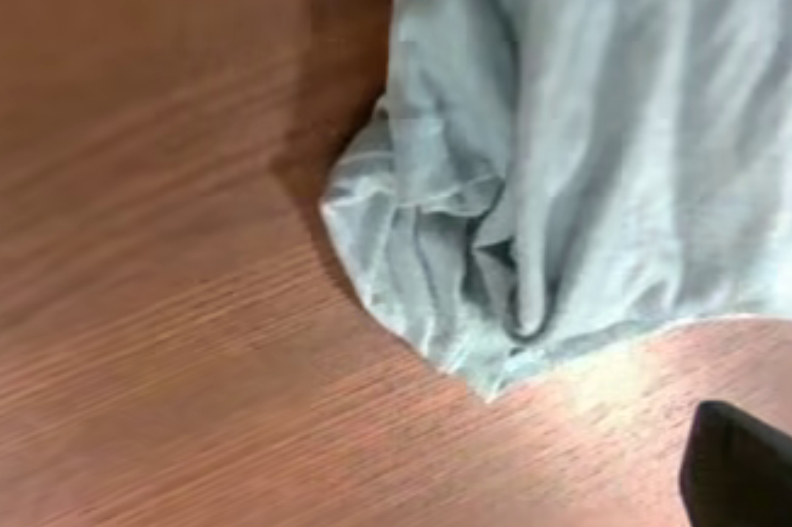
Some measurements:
I need to line up with the cloth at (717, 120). How far sideways? Give it in millimetres. Answer in JSON. Count right as positive.
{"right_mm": 105}
how far do the fingers have to go forward to get to the cloth
Give it in millimetres. Answer in JSON.
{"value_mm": 117}
